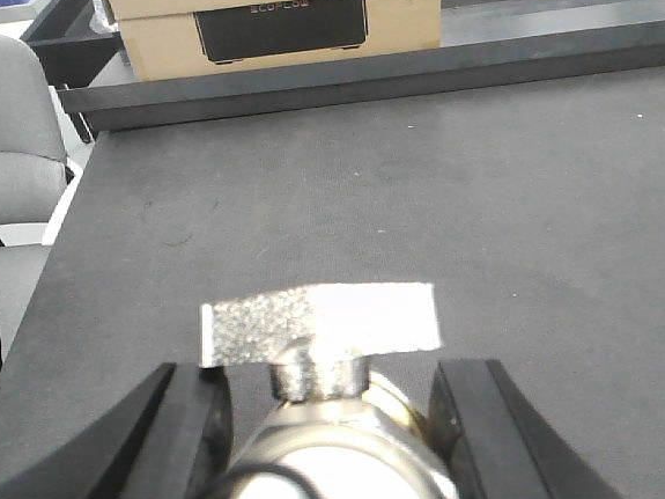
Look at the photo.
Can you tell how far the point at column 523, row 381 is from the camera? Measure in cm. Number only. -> 53.9
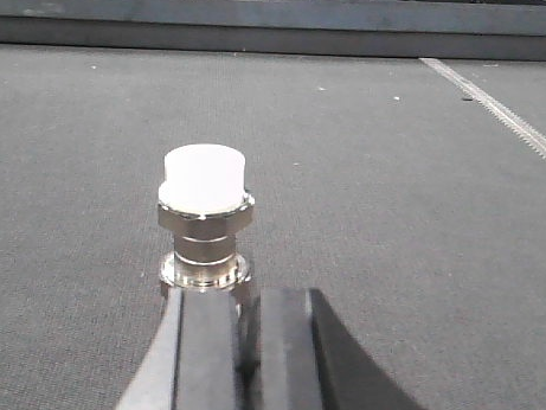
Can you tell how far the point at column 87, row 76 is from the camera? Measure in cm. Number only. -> 76.7
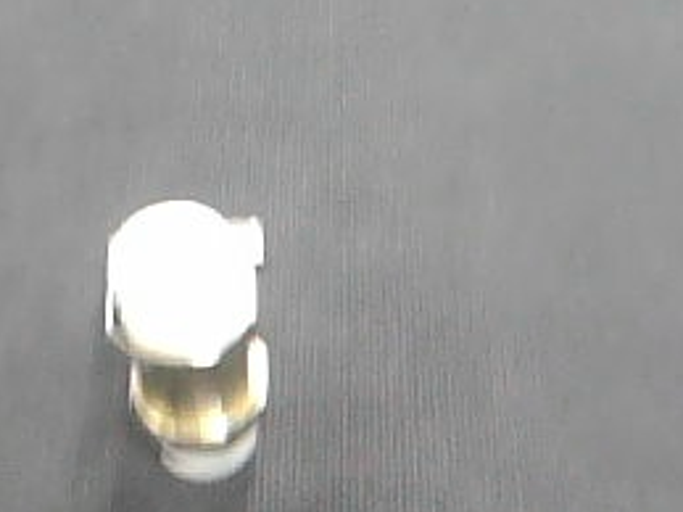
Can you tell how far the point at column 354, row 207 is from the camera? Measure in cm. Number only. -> 46.8
